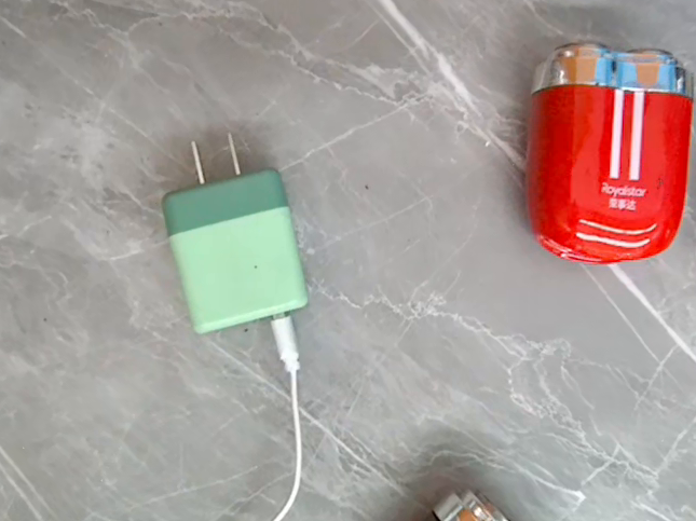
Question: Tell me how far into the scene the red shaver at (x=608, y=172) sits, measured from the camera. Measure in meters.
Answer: Around 0.245 meters.

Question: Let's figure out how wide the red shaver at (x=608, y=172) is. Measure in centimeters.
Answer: Roughly 5.4 centimeters.

